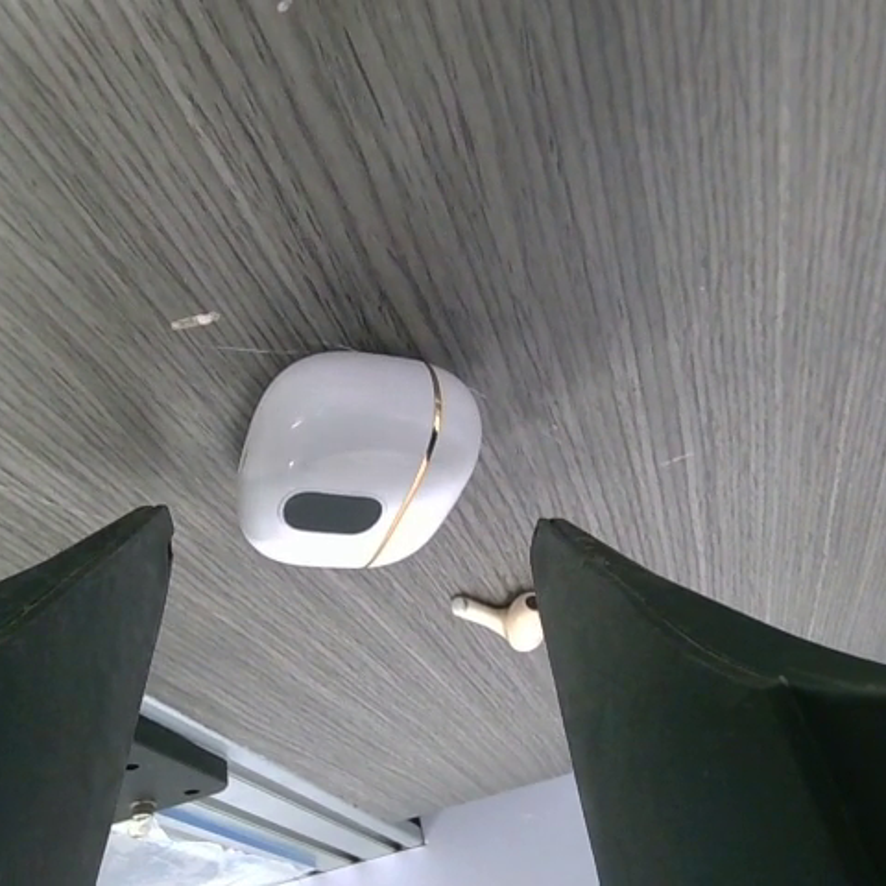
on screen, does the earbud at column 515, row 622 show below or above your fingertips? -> In the picture, the earbud at column 515, row 622 is below the fingertips.
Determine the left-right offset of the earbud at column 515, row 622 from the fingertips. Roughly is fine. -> 0.05 m right or so.
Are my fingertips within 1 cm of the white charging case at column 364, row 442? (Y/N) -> N.
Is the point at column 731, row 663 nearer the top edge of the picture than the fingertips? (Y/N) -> N.
